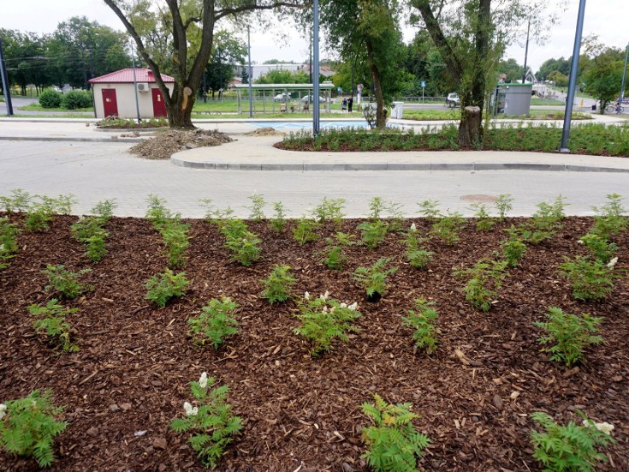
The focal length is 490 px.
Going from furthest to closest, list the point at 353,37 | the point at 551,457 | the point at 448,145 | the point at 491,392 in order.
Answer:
the point at 353,37, the point at 448,145, the point at 491,392, the point at 551,457

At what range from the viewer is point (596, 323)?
348cm

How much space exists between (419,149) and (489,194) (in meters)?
6.67

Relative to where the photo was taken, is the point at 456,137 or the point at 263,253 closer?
the point at 263,253

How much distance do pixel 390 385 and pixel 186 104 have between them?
899 inches

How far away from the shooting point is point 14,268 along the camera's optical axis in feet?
16.6

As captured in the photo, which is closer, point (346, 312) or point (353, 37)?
point (346, 312)

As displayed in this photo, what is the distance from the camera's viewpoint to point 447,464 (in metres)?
2.66

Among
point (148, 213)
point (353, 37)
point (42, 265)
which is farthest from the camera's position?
point (353, 37)

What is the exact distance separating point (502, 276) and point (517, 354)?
2.98 ft

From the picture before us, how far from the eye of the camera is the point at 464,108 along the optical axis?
16.4 m

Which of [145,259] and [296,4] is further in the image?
[296,4]

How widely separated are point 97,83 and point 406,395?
39282 mm

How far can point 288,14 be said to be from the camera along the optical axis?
23.5 metres

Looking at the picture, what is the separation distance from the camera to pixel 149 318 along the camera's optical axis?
4.16 metres

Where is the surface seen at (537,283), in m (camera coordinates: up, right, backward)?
(-0.45, 2.09, -4.69)

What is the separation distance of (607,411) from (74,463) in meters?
3.10

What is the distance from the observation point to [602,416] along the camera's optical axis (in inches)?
117

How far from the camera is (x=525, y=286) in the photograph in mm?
4641

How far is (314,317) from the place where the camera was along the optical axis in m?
3.55

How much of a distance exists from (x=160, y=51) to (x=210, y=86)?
5094 centimetres

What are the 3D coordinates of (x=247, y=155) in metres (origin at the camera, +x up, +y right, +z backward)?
(2.57, -2.14, -15.74)

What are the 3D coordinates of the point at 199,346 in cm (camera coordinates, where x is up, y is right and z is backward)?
(-84, -87, -372)
